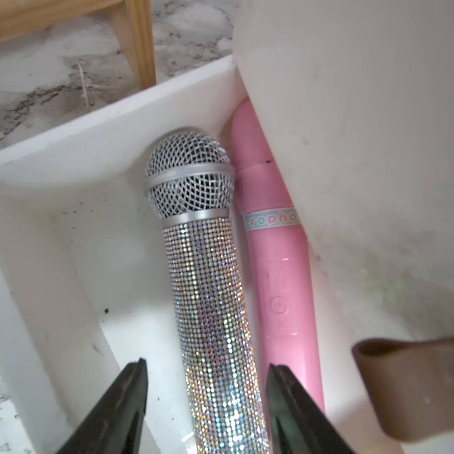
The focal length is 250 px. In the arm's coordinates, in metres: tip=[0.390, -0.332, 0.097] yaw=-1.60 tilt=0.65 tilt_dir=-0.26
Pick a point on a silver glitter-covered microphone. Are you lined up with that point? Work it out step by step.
Silver glitter-covered microphone: at (191, 172)
Going straight down, the gripper lands at: (195, 351)
Error right in the picture ≈ -0.004 m
Error up in the picture ≈ 0.081 m
Picture right, in the arm's axes = (cos(yaw), sin(yaw)) = (cos(-1.60), sin(-1.60)) = (-0.029, -1.000)
Picture up, in the arm's axes = (-sin(yaw), cos(yaw)) = (1.000, -0.029)
Move = error right × picture right + error up × picture up = -0.004 × (-0.029, -1.000) + 0.081 × (1.000, -0.029) = (0.081, 0.002) m
Goal = tip + move = (0.390, -0.332) + (0.081, 0.002) = (0.471, -0.330) m
Length of the move = √(0.081² + 0.002²) = 0.081 m
Lined up (within 0.02 m)? 0.081 ≥ 0.02, so no
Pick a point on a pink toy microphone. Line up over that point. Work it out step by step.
Pink toy microphone: at (276, 235)
Going straight down, the gripper lands at: (195, 351)
Error right in the picture ≈ 0.045 m
Error up in the picture ≈ 0.055 m
Picture right, in the arm's axes = (cos(yaw), sin(yaw)) = (cos(-1.60), sin(-1.60)) = (-0.029, -1.000)
Picture up, in the arm's axes = (-sin(yaw), cos(yaw)) = (1.000, -0.029)
Move = error right × picture right + error up × picture up = 0.045 × (-0.029, -1.000) + 0.055 × (1.000, -0.029) = (0.054, -0.047) m
Goal = tip + move = (0.390, -0.332) + (0.054, -0.047) = (0.444, -0.379) m
Length of the move = √(0.054² + (-0.047)²) = 0.072 m
Already lined up (within 0.02 m)? 0.072 ≥ 0.02, so no
